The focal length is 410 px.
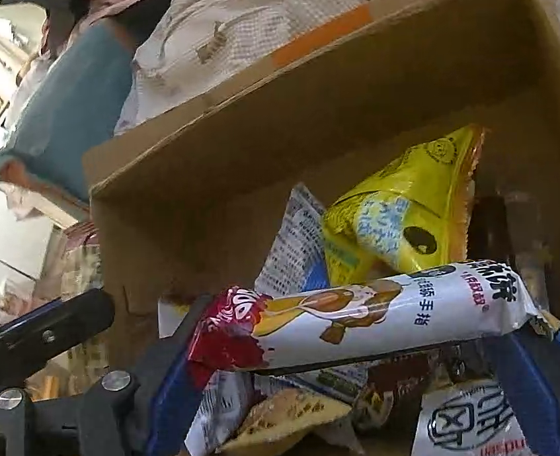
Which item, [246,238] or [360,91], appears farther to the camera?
[246,238]

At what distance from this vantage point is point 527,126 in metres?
0.189

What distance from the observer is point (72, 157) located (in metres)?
0.580

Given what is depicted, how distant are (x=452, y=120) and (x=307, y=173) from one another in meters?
0.102

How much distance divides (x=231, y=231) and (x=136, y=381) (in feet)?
0.746

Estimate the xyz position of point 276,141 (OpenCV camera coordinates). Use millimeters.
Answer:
(-2, -48, 227)

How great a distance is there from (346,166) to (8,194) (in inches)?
36.49

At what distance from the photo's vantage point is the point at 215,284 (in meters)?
0.313

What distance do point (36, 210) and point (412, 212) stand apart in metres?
1.022

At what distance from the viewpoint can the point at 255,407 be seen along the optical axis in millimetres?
219

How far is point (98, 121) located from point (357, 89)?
61.0cm

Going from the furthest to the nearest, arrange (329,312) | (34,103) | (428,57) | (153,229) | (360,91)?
(34,103) → (153,229) → (360,91) → (428,57) → (329,312)

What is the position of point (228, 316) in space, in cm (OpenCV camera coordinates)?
(-1.3, 2.2, 10.1)

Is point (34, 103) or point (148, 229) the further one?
point (34, 103)

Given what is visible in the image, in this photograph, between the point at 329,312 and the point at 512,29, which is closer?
the point at 329,312

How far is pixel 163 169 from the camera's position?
0.239 meters

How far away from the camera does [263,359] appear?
100 millimetres

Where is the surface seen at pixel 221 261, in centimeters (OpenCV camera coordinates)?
(-4.6, 2.6, 31.2)

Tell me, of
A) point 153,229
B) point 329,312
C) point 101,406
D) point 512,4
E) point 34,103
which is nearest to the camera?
point 101,406

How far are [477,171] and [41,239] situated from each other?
2849mm

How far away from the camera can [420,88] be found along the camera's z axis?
18.9 cm

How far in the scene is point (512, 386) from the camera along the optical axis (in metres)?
0.082

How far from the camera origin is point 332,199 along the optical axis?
260 mm
